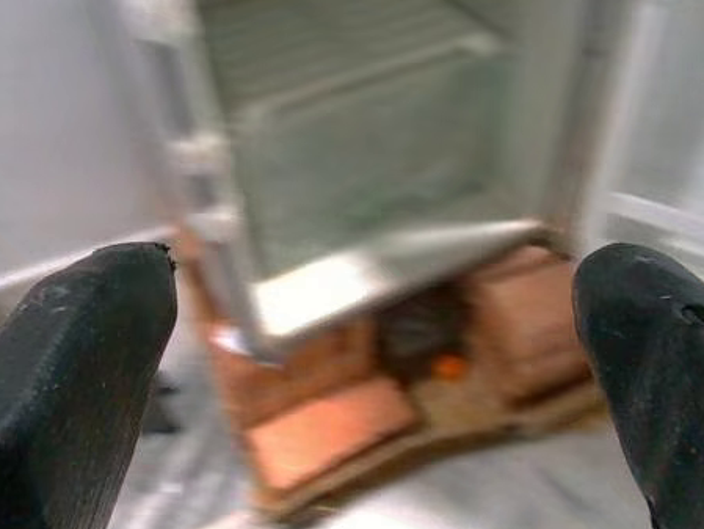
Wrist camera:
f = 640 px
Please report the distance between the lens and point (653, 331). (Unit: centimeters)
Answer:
8.0
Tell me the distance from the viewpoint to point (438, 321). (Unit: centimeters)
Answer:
98.4
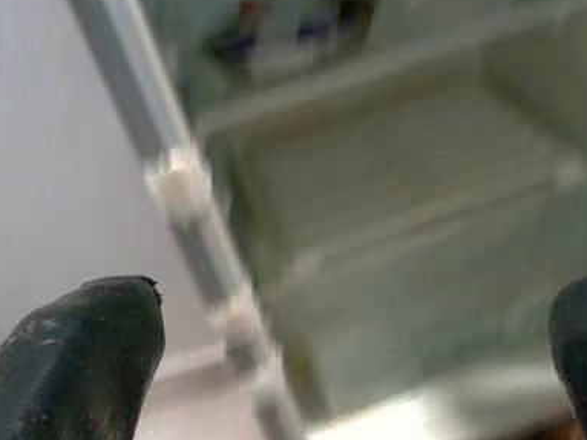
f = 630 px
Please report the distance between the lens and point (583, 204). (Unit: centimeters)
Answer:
60.3
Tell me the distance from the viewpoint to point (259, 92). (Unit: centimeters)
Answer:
48.3
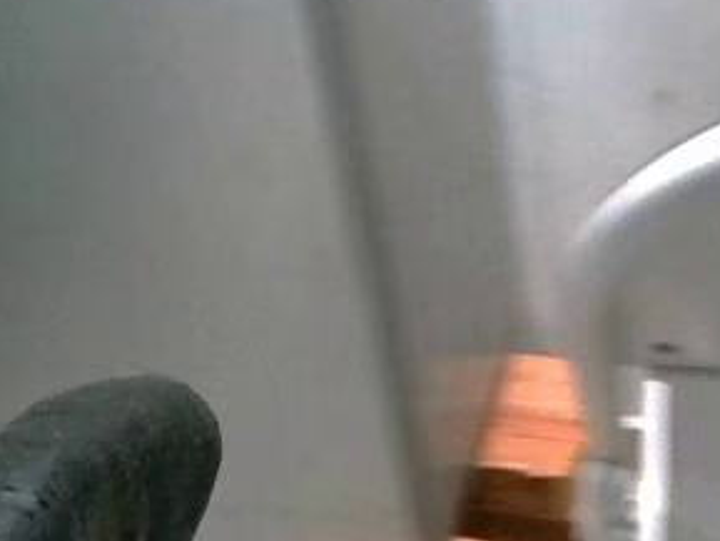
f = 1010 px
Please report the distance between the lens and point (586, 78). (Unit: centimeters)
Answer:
92.4
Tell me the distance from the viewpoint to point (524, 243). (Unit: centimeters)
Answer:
102.9
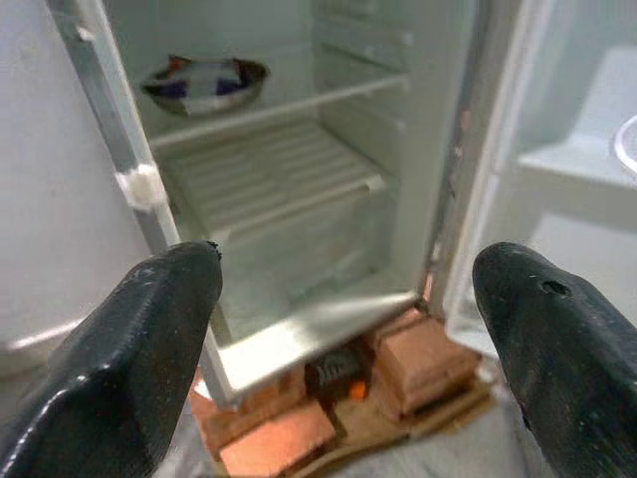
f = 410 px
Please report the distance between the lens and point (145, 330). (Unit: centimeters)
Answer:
6.2
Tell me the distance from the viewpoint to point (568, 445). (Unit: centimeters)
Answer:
6.5
